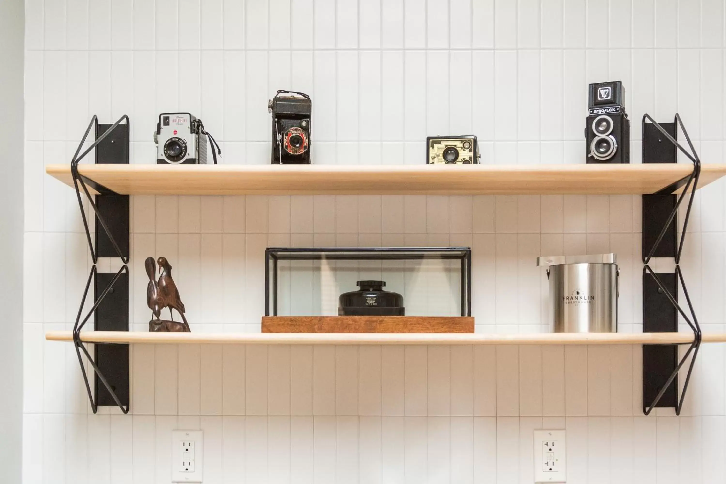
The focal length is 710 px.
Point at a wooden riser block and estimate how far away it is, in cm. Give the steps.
Pixel: (365, 324)
Opposite edges: (262, 323), (472, 324)
Size in pixels = √((472 − 262)² + (324 − 323)²) = 210 px
True size ≈ 40.6 cm
Depth = focal length × true size ÷ size in pixels = 710 × 40.6 ÷ 210 = 137.3 cm
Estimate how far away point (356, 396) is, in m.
1.53
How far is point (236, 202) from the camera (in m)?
1.56
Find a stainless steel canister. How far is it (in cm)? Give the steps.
Pixel: (583, 292)
Opposite edges: (571, 255), (594, 332)
Size in pixels = √((594 − 571)² + (332 − 255)²) = 80 px
True size ≈ 15.7 cm
Depth = focal length × true size ÷ size in pixels = 710 × 15.7 ÷ 80 = 139.3 cm
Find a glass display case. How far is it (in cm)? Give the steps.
Pixel: (364, 281)
Opposite edges: (265, 281), (470, 281)
Size in pixels = 470 − 265 = 205 px
True size ≈ 40.7 cm
Depth = focal length × true size ÷ size in pixels = 710 × 40.7 ÷ 205 = 141.0 cm
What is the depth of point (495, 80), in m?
1.56
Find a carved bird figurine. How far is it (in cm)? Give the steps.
Pixel: (170, 290)
Opposite edges: (159, 257), (186, 330)
Size in pixels = √((186 − 159)² + (330 − 257)²) = 78 px
True size ≈ 15.7 cm
Depth = focal length × true size ÷ size in pixels = 710 × 15.7 ÷ 78 = 142.9 cm
